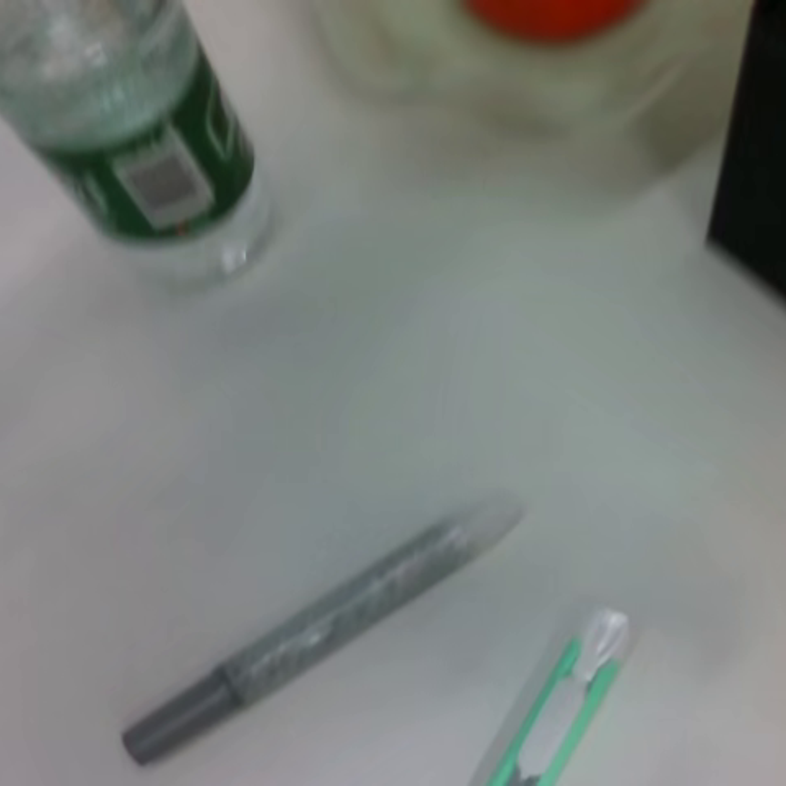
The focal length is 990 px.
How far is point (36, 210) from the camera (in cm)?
35.8
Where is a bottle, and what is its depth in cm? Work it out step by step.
Location: (143, 131)
Opposite edges: (51, 169), (220, 87)
Size in the image = √((220 − 51)² + (169 − 87)²) = 188 px
Physical size ≈ 5.3 cm
Distance = focal length × physical size ÷ size in the image = 990 × 5.3 ÷ 188 = 27.9 cm
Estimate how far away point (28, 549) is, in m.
0.306
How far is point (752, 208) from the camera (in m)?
0.311
